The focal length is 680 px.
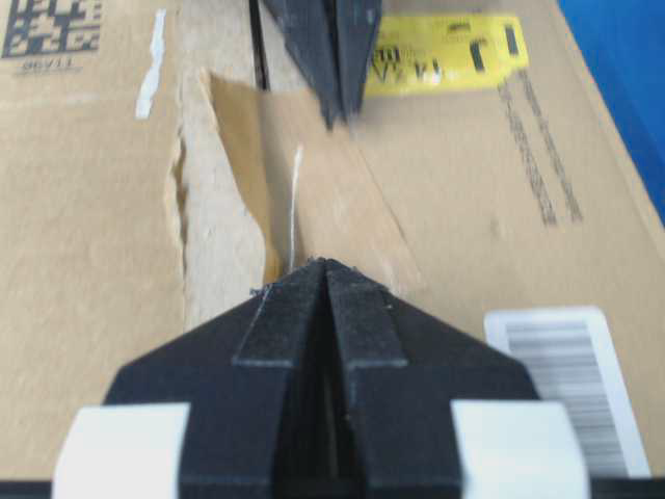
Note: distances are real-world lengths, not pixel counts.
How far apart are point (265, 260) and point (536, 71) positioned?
10.9cm

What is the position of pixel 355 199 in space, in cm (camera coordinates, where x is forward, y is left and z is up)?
(18.3, -0.7, 1.6)

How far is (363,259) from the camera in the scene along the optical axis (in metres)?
0.174

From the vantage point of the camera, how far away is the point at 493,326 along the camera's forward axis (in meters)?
0.169

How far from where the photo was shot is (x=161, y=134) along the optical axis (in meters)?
0.194

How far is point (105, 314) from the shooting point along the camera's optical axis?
16.8cm

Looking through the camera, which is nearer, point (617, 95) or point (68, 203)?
point (68, 203)

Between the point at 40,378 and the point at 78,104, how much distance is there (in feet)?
0.277

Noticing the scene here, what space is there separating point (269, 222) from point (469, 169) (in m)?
0.060

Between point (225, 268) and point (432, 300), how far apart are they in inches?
2.09

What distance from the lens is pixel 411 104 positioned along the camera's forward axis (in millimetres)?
202

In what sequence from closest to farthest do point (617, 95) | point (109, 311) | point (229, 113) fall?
point (109, 311)
point (229, 113)
point (617, 95)

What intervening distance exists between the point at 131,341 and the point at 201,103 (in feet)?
0.246

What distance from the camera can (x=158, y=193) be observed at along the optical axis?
18.4 centimetres

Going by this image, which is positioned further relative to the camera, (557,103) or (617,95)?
(617,95)

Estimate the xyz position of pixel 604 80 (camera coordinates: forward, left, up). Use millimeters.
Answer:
(352, -144, 93)

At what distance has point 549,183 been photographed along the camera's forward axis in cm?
19.3

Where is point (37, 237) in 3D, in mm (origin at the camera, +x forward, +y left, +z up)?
(179, 77, 5)

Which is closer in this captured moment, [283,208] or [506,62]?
[283,208]

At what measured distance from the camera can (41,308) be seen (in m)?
0.169

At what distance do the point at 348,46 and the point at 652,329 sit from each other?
0.349ft

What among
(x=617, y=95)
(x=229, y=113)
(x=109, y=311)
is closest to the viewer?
(x=109, y=311)

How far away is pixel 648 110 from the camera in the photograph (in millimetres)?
343
